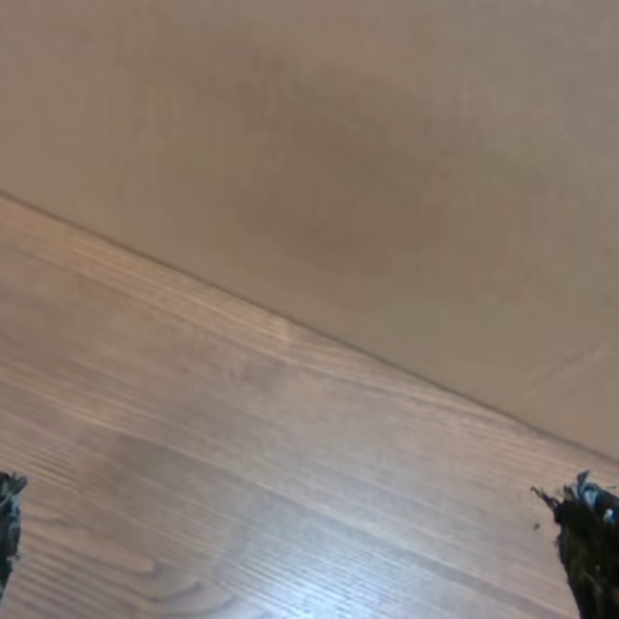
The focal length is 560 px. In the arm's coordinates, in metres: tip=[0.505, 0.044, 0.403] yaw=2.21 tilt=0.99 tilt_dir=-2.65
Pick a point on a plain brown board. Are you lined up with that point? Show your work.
Plain brown board: at (470, 177)
Spot straight below the gripper: (182, 599)
Offset right in the picture: about 0.146 m
Offset up in the picture: about 0.237 m
Picture right, in the arm's axes = (cos(yaw), sin(yaw)) = (cos(2.21), sin(2.21)) = (-0.597, 0.803)
Picture up, in the arm's axes = (-sin(yaw), cos(yaw)) = (-0.803, -0.597)
Move = offset right * picture right + offset up * picture up = 0.146 * (-0.597, 0.803) + 0.237 * (-0.803, -0.597) = (-0.277, -0.024) m
New position = tip + move = (0.505, 0.044) + (-0.277, -0.024) = (0.228, 0.020) m
Distance to move = sqrt((-0.277)^2 + (-0.024)^2) = 0.278 m
Lined up (within 0.02 m)? 0.278 >= 0.02, so no
